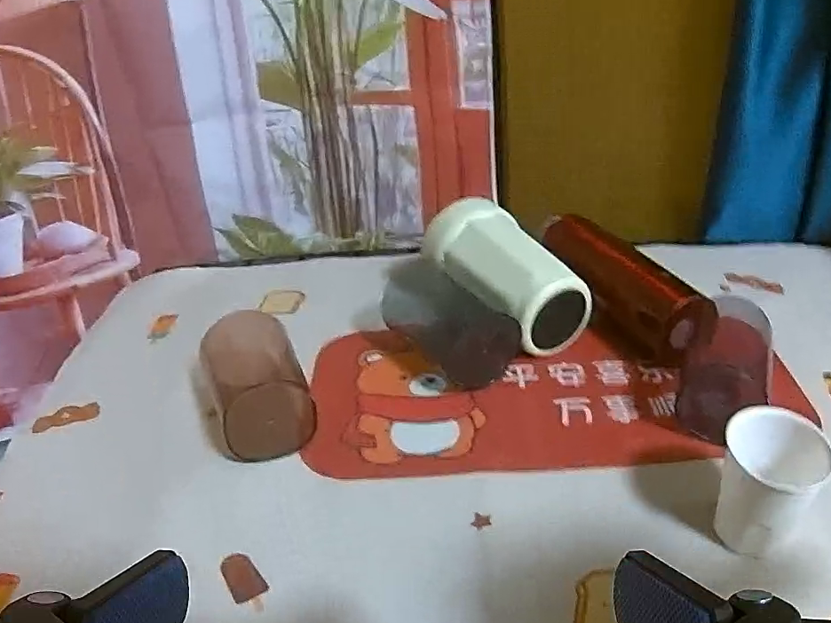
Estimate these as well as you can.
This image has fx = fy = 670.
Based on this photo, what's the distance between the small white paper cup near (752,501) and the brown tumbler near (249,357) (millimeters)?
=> 314 mm
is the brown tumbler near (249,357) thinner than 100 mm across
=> Yes
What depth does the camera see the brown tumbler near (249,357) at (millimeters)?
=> 425 mm
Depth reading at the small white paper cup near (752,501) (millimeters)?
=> 305 mm
